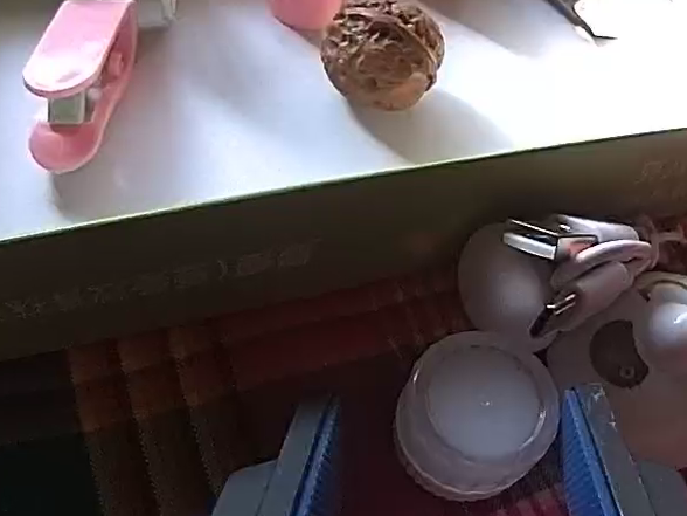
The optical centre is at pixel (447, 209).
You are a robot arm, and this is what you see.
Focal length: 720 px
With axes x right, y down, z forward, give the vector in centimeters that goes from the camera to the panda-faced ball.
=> (4.2, 2.8, 13.1)
